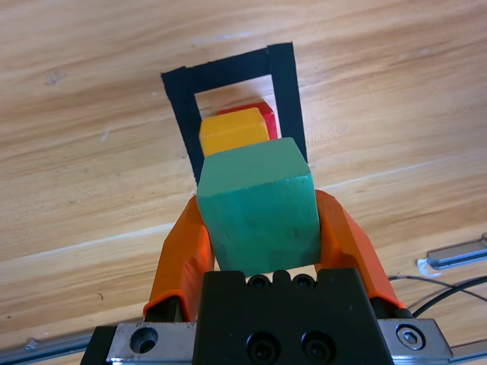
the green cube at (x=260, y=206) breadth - 1.6 inches
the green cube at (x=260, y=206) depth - 4.3 inches
